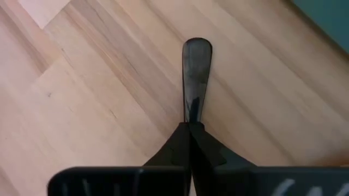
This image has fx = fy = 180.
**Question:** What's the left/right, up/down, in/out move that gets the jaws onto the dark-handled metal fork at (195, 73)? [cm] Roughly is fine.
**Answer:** Right: 0 centimeters; up: 3 centimeters; forward: 0 centimeters

